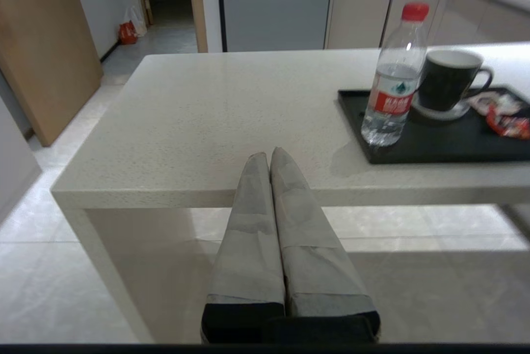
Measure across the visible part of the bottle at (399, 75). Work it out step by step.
Physical span: about 6.6 cm
Opposite edges: (376, 69), (420, 81)
Span in the image = sqrt((420 - 376)^2 + (81 - 69)^2) = 46 px
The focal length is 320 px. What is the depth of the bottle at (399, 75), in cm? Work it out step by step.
Distance from the camera = focal length * physical span / span in the image = 320 * 6.6 / 46 = 45.9 cm
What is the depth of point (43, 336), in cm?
119.7
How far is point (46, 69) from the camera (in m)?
2.150
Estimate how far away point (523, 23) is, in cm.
142.3
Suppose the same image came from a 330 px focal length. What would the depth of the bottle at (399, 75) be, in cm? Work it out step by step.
Distance from the camera = focal length * physical span / span in the image = 330 * 6.6 / 46 = 47.3 cm
